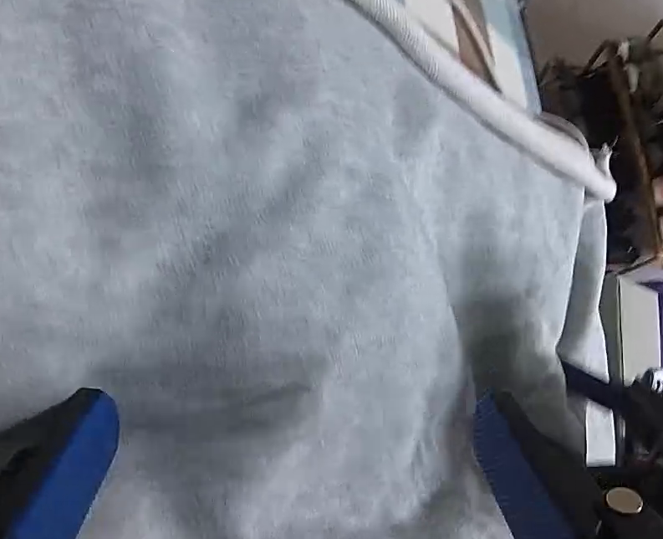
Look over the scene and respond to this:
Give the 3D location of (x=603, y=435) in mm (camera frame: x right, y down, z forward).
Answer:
(178, 108, 285)

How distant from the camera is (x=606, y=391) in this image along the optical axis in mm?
241

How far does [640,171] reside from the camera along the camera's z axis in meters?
1.16

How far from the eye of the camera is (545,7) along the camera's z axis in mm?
1518

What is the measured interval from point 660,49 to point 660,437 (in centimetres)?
134.5

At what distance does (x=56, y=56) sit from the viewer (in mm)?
133

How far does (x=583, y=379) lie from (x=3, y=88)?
0.29m

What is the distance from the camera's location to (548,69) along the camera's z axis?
1.34 metres

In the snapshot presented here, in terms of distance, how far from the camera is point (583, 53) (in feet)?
4.65

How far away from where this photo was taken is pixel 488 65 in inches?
13.87

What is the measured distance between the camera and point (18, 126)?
125 mm

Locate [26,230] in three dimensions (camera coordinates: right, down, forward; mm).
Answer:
(-86, -11, 125)

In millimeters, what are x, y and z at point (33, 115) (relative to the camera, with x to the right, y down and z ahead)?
(-88, -46, 128)

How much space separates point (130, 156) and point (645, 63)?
4.710 feet

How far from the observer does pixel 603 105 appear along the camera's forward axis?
1226 millimetres
